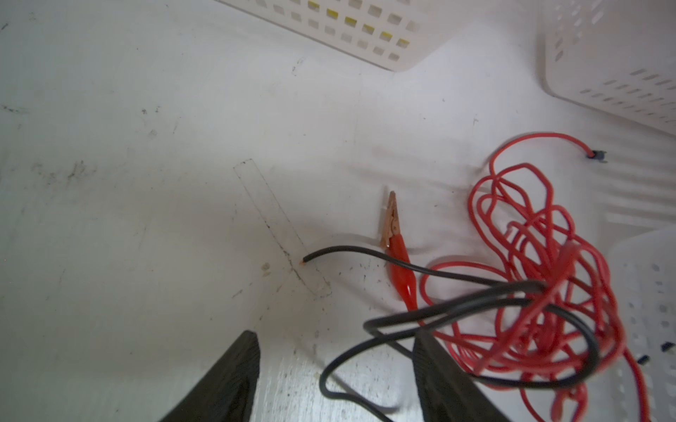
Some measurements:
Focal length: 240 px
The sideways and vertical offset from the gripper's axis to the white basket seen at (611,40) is 17 cm right and 11 cm up.
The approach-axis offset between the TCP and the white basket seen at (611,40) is 11 cm.
